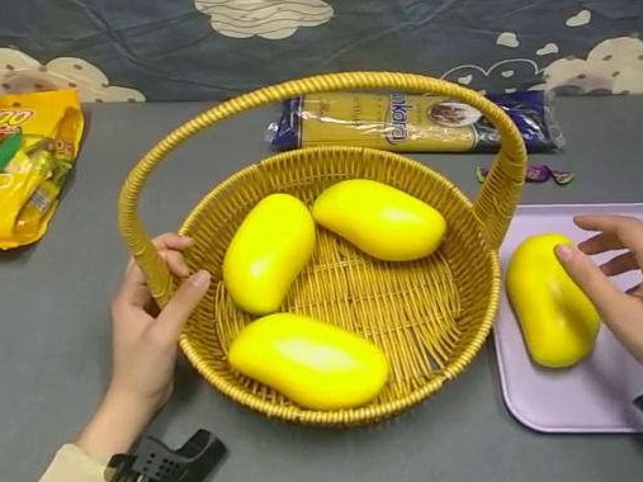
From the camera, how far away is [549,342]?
469mm

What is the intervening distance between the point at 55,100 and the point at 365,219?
36.8cm

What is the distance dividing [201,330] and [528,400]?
0.843 feet

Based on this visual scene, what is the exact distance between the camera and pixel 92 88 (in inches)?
26.21

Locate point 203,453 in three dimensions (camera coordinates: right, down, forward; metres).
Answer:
(-0.081, 0.161, 0.457)

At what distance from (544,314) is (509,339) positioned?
0.045 meters

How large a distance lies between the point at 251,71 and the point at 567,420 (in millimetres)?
458

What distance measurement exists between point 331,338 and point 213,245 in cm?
14.3

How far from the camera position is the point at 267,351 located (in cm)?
46.4

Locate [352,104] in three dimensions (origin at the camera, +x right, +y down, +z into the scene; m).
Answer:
(0.033, -0.157, 0.622)

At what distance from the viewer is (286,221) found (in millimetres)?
530

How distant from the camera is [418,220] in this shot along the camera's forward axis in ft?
1.689

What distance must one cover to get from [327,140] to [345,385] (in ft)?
0.909

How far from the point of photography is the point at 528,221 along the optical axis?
565mm

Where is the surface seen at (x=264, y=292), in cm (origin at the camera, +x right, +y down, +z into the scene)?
(-4.4, 4.4, 49.8)

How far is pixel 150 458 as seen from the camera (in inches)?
17.65

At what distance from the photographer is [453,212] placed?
508mm

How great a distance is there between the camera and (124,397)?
44.4 cm

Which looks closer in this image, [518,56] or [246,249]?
[246,249]
